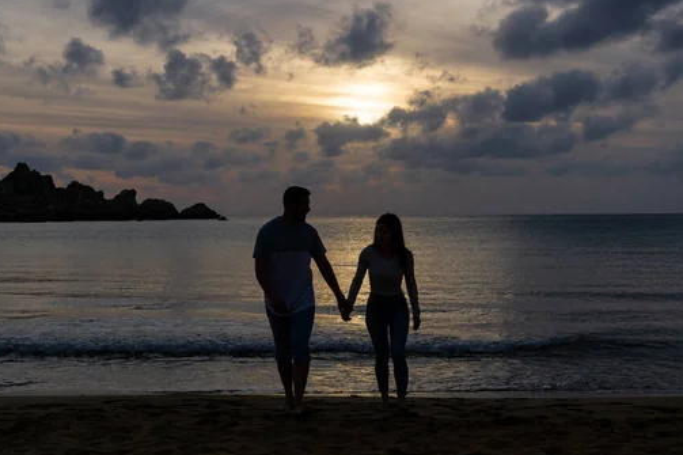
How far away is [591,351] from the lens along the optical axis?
53.3ft

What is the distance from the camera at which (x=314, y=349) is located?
51.1ft

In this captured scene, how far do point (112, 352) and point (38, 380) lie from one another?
9.92 ft

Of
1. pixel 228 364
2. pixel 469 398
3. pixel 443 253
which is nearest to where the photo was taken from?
pixel 469 398

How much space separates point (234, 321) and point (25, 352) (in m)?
6.58

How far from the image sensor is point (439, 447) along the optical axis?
6708 millimetres

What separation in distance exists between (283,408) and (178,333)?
9.83 metres

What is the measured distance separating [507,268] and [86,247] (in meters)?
43.5

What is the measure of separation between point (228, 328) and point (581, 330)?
9.99 meters

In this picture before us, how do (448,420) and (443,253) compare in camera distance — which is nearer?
(448,420)

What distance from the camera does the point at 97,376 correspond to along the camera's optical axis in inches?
513

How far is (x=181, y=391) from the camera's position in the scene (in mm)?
11540

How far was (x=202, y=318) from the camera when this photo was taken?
72.0 ft

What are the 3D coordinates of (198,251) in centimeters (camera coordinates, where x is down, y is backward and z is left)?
(227, -6404, 1326)

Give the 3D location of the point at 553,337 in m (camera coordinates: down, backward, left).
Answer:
(2.84, -17.90, -5.46)

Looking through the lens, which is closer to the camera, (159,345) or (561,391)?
(561,391)

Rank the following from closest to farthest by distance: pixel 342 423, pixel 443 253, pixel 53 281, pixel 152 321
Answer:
pixel 342 423 < pixel 152 321 < pixel 53 281 < pixel 443 253

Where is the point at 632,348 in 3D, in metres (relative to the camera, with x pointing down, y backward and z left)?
(2.90, -16.67, -6.97)

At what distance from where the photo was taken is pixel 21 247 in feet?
231

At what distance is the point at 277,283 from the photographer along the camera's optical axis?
7638mm

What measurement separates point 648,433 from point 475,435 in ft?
6.16

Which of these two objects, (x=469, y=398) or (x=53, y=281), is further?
(x=53, y=281)

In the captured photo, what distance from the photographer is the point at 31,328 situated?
18620 mm
